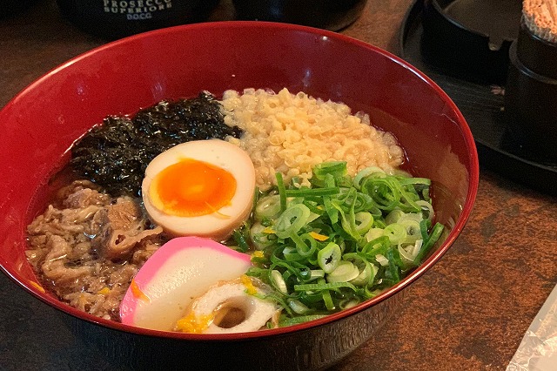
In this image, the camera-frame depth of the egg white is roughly 36.0 cm.
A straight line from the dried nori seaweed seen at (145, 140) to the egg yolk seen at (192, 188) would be 3.8 cm long.
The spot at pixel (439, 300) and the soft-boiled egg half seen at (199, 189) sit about 10.8 cm from each other.
